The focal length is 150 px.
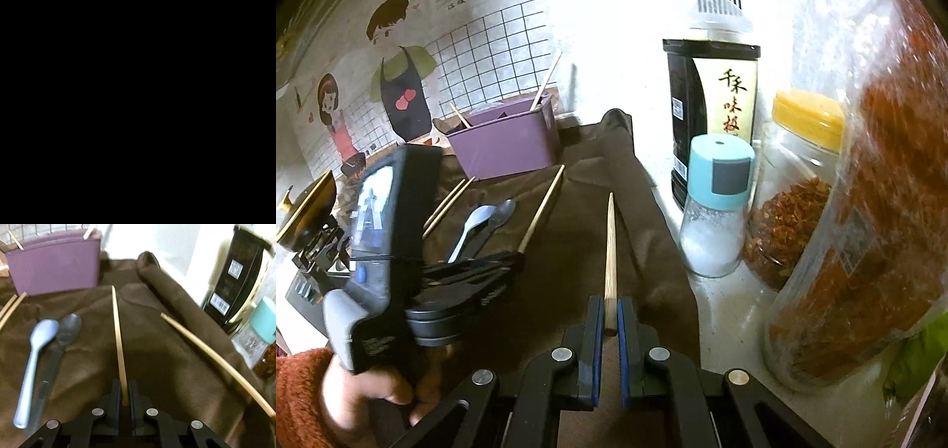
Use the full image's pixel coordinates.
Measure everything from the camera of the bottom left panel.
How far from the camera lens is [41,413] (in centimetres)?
10.6

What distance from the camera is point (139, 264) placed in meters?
0.286

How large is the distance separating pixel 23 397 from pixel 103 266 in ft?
1.053

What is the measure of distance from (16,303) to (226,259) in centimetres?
36.6

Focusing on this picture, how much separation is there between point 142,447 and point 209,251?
0.965ft

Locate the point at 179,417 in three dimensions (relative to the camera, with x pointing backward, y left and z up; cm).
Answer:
(-13.0, -4.4, -8.4)

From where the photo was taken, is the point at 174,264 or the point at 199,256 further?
the point at 174,264

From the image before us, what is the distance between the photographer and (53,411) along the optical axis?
0.112 m

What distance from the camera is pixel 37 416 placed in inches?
4.04

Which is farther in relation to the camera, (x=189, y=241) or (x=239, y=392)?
(x=189, y=241)

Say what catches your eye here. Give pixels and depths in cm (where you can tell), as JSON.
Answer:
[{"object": "dark grey spoon", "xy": [59, 351], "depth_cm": 15.8}, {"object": "purple utensil caddy", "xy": [54, 264], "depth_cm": 20.5}, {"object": "wooden chopstick", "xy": [118, 336]}, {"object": "light blue spoon", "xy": [35, 360], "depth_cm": 13.6}, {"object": "brown cloth", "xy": [87, 356], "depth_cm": 16.3}]

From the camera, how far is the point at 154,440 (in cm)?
6.3

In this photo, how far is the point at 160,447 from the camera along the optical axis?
2.05 inches

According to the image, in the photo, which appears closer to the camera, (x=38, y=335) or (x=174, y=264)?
(x=38, y=335)

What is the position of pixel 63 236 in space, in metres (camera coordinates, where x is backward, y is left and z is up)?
(-0.225, 0.148, 0.214)

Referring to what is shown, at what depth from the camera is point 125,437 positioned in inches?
4.29

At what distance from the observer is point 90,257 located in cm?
22.1

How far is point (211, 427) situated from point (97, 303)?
0.237 m
